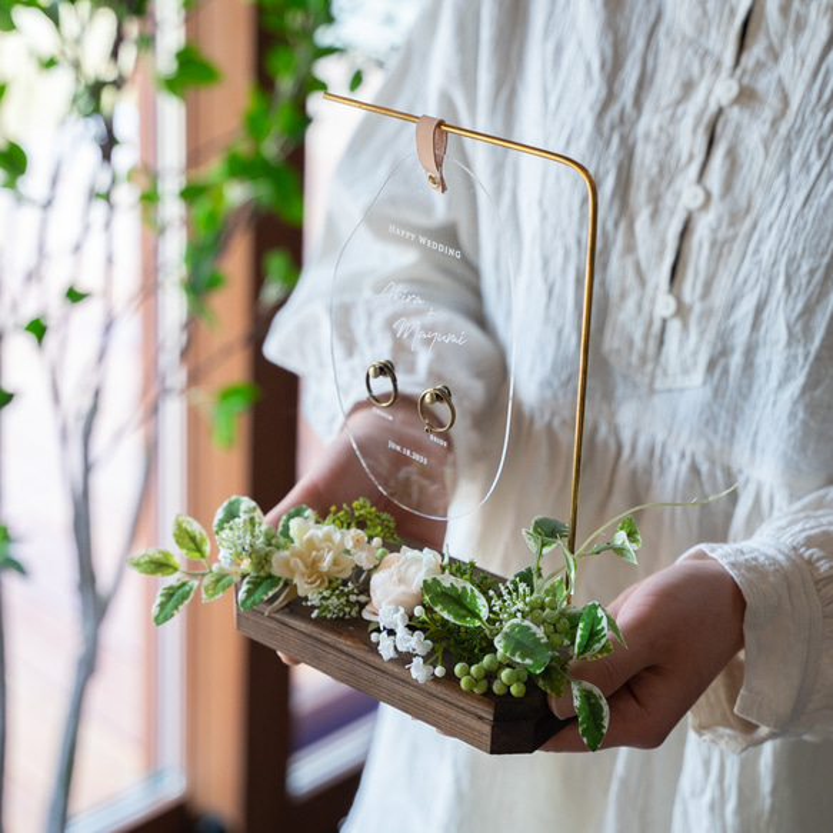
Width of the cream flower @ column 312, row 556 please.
4.0 cm
